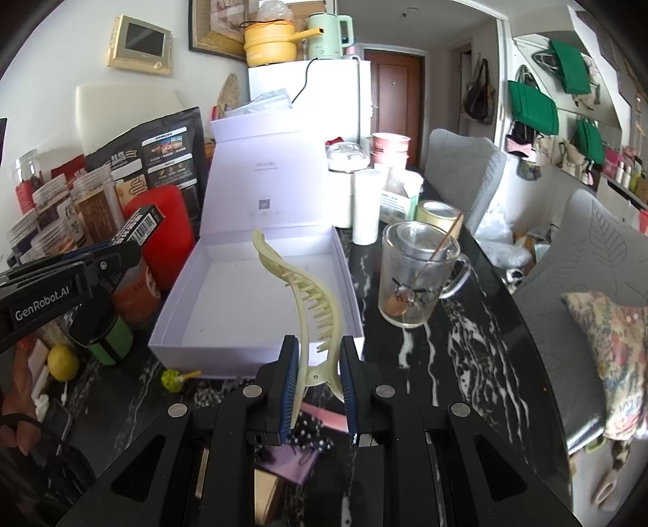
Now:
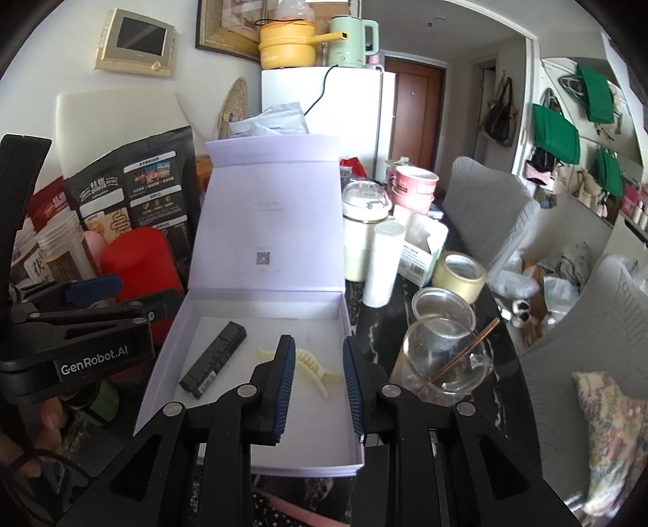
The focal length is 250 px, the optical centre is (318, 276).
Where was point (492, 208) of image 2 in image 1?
[467, 167]
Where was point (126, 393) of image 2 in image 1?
[140, 332]
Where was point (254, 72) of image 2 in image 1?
[241, 70]
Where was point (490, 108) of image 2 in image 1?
[468, 89]
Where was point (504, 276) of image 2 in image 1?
[495, 248]
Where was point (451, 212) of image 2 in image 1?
[431, 179]
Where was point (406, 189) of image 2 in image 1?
[382, 149]
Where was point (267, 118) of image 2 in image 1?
[259, 105]
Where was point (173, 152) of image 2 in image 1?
[184, 128]
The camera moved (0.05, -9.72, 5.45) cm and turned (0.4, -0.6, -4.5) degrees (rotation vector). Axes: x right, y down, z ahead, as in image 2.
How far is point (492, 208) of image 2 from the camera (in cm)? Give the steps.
Same point in image 1: (467, 167)
Lens distortion: too large to triangulate
Depth ≈ 52.3 cm
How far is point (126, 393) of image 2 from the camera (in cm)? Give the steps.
Same point in image 1: (140, 332)
Lens distortion: too large to triangulate
Depth ≈ 23.9 cm
